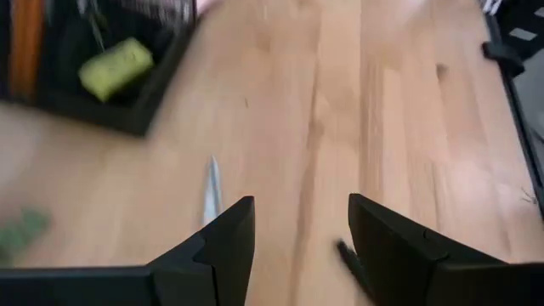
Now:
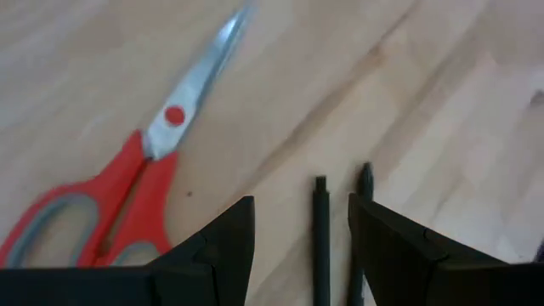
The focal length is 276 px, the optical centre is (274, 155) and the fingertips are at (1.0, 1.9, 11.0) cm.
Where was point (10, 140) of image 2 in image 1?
out of view
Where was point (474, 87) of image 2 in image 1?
[394, 94]
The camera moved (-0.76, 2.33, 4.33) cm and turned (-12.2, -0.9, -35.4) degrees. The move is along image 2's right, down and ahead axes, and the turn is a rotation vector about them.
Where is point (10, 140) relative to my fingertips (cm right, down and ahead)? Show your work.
Same point in image 1: out of view, so can't triangulate
Estimated depth ≈ 11.7 cm
Right of the camera = (x − centre x) × depth ÷ focal length = (10 − 274) × 11.7 ÷ 276 = -11.2 cm
Down from the camera = (y − centre y) × depth ÷ focal length = (140 − 155) × 11.7 ÷ 276 = -0.6 cm
From the fingertips = (right, down, depth) − fingertips = (-11.2, -0.6, 11.7) − (1.0, 1.9, 11.0) = (-12.2, -2.5, 0.7) cm
Would closing now pinch that exact spot? no
